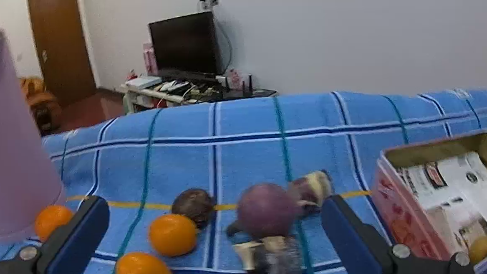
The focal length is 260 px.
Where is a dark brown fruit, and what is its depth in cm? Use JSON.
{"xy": [194, 206], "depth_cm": 22.2}
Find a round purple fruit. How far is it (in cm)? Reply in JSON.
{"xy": [265, 210], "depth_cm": 17.4}
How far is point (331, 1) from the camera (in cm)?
111.6
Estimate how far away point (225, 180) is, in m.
0.27
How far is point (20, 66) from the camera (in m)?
3.14
